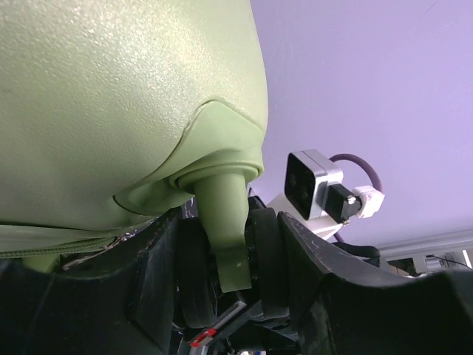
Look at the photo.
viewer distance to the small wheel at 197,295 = 12.3 cm
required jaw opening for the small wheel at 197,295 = 1.4 cm
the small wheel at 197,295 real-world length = 4.8 cm
